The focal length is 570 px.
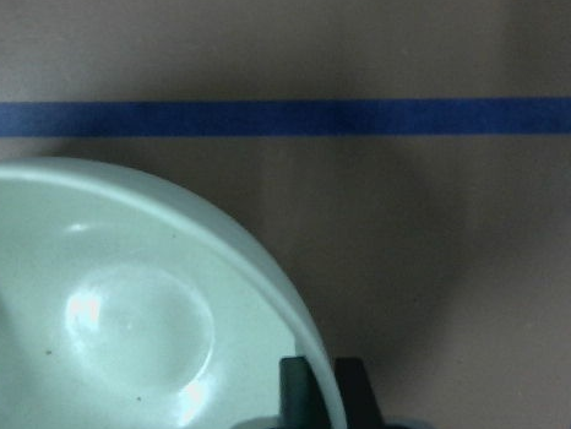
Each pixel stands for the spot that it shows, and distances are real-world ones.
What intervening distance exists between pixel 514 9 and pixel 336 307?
0.315ft

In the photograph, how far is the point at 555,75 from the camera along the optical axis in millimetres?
149

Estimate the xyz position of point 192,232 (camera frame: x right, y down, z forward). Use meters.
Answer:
(-0.023, 0.004, 0.144)

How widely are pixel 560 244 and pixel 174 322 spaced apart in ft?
0.382

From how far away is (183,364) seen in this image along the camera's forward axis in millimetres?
183

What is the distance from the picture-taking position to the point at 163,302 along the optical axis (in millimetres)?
174

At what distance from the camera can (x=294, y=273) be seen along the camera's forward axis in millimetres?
171

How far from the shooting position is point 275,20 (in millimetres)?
147

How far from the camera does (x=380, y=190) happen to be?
161 millimetres

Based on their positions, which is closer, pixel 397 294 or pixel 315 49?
pixel 315 49

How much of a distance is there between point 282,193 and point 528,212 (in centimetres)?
7.0

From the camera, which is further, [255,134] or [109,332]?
[109,332]

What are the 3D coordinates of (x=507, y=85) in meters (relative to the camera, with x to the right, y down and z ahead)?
(0.059, -0.034, 0.150)

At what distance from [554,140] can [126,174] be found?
11.5 cm

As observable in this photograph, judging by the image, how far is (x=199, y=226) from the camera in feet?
0.473

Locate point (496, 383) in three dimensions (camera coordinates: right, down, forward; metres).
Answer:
(0.066, 0.053, 0.181)

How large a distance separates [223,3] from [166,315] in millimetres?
94

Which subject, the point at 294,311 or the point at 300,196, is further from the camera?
the point at 300,196

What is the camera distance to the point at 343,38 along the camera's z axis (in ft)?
0.485

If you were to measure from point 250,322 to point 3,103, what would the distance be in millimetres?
95

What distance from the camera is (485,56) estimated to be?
0.148 m
